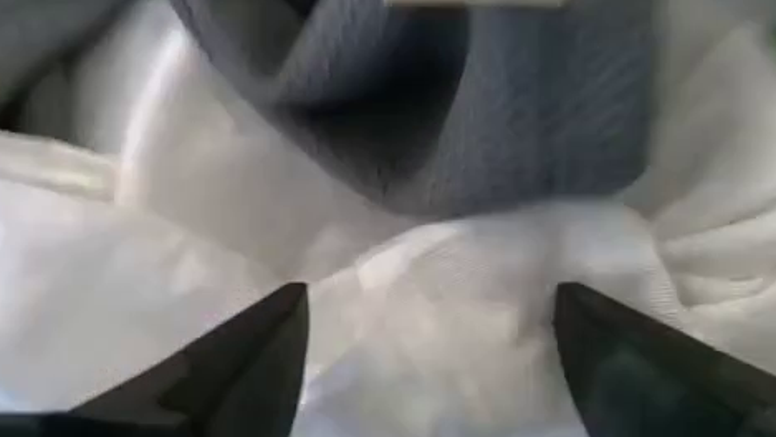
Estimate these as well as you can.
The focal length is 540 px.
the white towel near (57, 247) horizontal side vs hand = Left
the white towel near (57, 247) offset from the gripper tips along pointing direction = 9 mm
